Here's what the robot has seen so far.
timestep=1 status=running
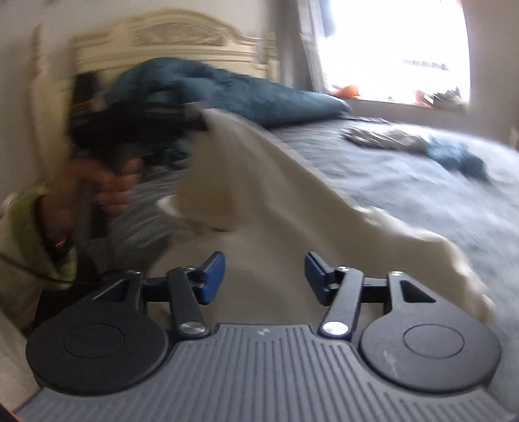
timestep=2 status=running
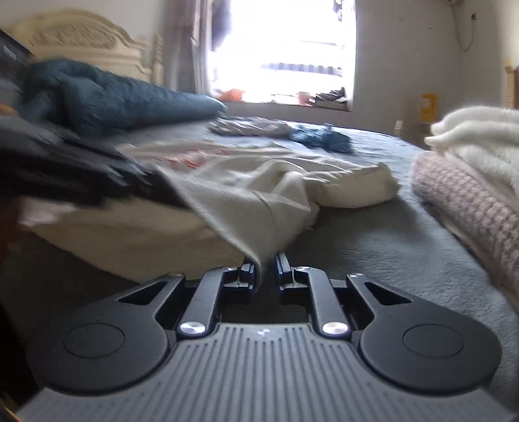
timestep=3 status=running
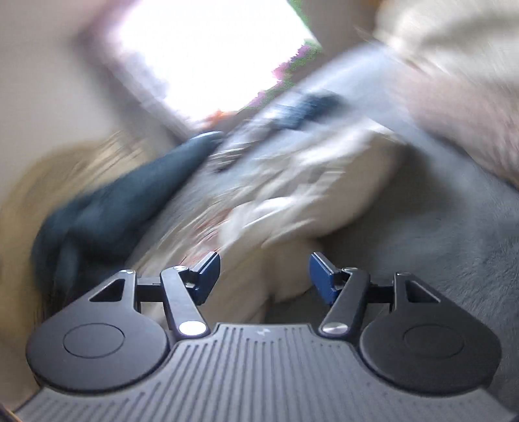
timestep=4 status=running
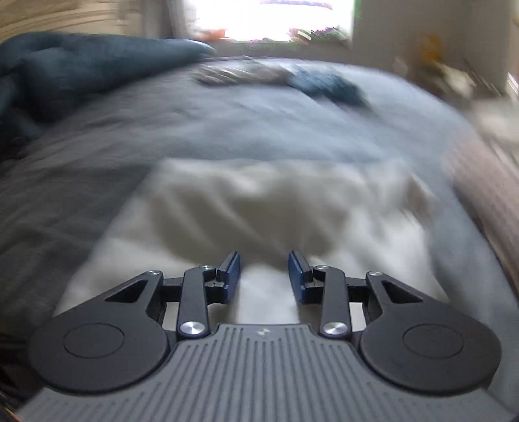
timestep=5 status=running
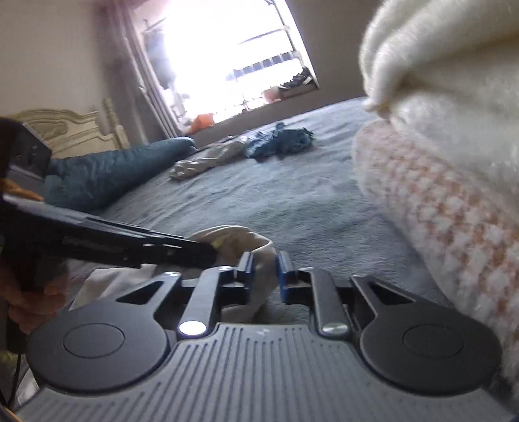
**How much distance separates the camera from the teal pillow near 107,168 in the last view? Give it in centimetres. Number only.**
103.6

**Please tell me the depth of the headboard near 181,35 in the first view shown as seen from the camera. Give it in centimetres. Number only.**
118.3

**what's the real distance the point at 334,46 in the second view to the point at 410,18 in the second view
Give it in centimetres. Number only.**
110.5

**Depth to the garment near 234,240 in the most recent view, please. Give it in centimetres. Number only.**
17.0

